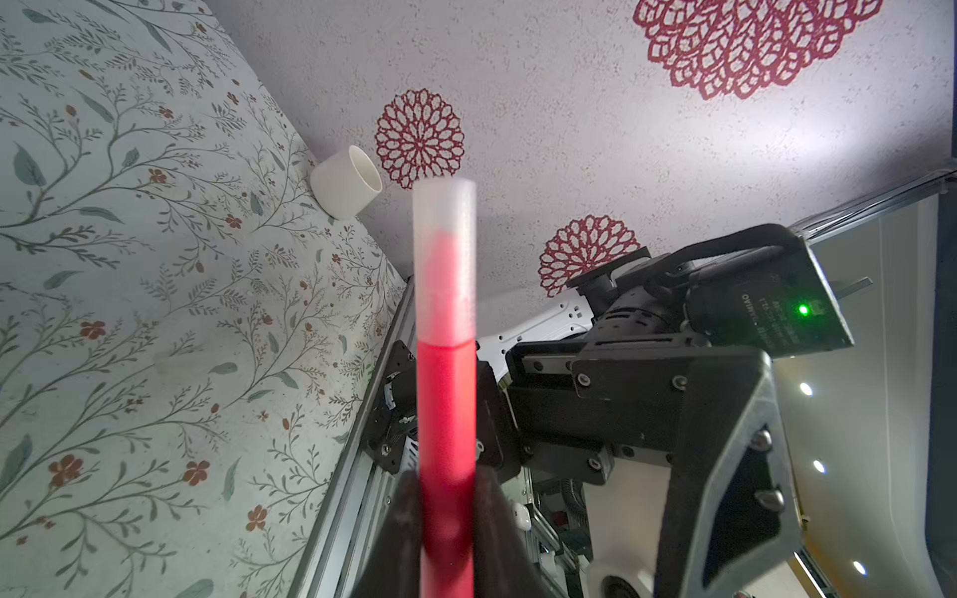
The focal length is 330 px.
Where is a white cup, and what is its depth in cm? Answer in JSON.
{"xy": [345, 181], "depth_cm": 52.9}
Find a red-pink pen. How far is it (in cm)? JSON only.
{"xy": [446, 414], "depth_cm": 8.2}
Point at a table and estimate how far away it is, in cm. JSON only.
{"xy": [130, 310], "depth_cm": 26.8}
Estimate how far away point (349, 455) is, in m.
0.40
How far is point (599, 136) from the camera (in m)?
0.60
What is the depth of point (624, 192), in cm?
64.6
